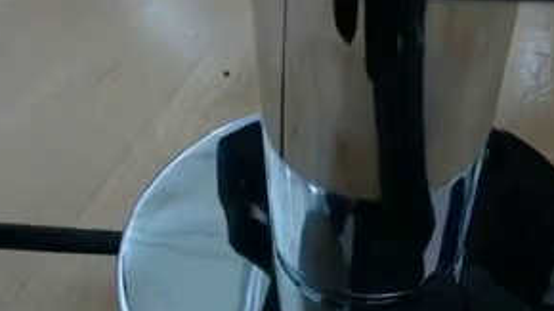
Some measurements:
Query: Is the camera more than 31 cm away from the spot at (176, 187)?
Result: No.
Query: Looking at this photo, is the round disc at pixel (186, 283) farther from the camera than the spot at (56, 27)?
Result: No.
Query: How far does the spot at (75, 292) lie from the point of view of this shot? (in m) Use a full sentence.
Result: From the lens, the spot at (75, 292) is about 0.141 m away.
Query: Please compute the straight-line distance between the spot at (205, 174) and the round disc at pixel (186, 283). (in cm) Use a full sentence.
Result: The real-world distance between the spot at (205, 174) and the round disc at pixel (186, 283) is approximately 3.2 cm.
